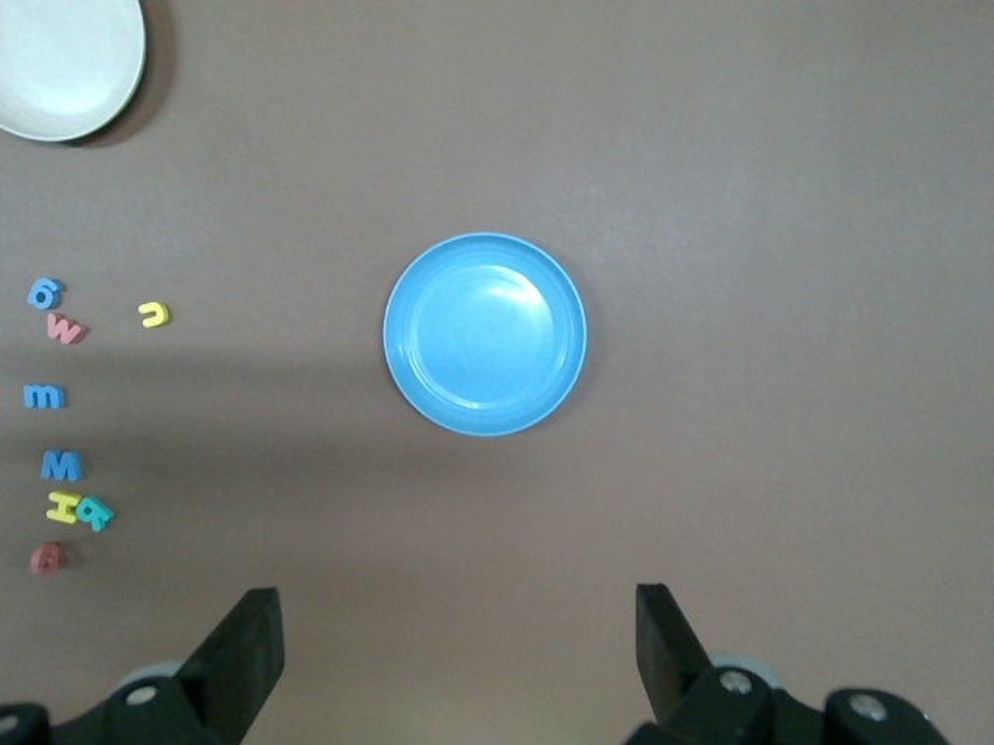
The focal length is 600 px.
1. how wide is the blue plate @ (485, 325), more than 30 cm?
No.
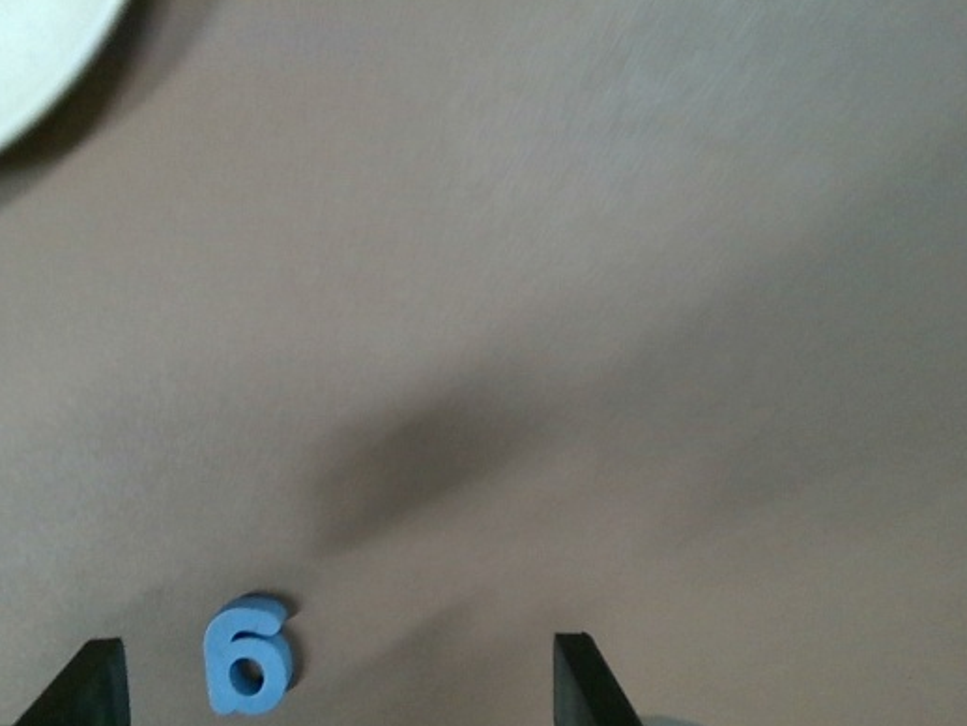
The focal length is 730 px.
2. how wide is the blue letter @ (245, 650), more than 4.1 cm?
No.
